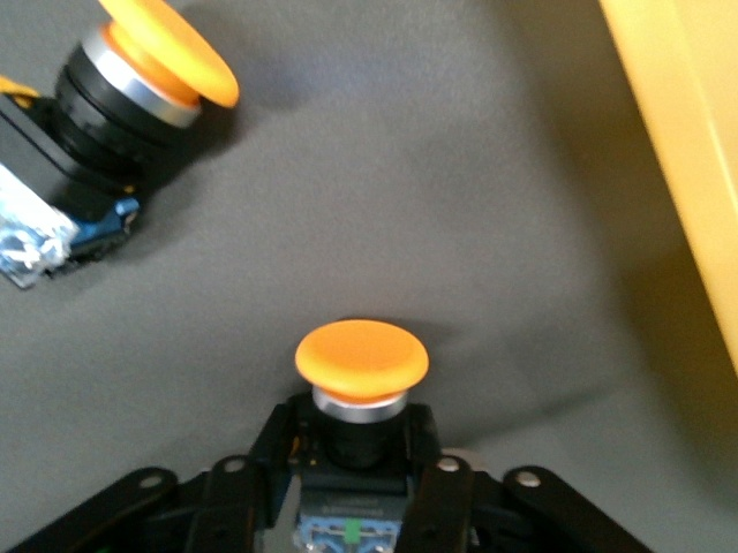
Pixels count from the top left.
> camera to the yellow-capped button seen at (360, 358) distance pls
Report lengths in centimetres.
~13.0 cm
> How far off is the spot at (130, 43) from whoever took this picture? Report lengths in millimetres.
~100 mm
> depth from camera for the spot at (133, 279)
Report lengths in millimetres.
~144 mm
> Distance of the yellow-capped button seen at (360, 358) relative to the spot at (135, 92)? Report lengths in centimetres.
~8.9 cm
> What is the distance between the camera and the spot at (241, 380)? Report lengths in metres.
~0.154 m
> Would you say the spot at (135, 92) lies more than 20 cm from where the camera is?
Nope
